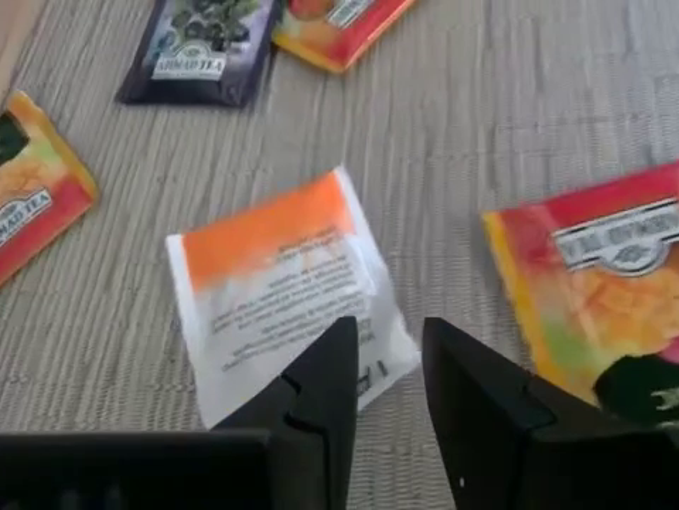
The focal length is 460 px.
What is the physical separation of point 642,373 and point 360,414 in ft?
0.23

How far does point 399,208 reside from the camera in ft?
0.47

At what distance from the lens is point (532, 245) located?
0.13 m

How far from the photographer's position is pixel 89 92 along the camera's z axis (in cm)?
20.3

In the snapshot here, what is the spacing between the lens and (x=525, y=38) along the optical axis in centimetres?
15.3

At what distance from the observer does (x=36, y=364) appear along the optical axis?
6.22 inches

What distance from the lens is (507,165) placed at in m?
0.14

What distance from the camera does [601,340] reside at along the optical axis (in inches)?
4.49

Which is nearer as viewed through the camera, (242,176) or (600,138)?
(600,138)

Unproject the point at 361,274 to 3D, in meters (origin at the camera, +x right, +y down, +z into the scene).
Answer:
(0.007, 0.006, 0.138)

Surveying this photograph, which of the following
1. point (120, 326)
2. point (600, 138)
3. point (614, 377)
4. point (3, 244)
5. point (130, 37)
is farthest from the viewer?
point (130, 37)

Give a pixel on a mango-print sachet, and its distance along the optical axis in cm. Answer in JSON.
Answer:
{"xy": [628, 276], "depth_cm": 11.8}

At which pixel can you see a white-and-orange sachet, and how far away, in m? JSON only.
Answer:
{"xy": [283, 289], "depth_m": 0.143}

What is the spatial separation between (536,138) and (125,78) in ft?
0.56

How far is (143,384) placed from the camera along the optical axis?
0.473 ft

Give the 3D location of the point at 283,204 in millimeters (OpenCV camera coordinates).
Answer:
(-18, -17, 153)

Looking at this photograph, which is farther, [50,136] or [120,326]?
[50,136]

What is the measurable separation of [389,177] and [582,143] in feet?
0.19

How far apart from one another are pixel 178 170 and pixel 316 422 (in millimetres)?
137
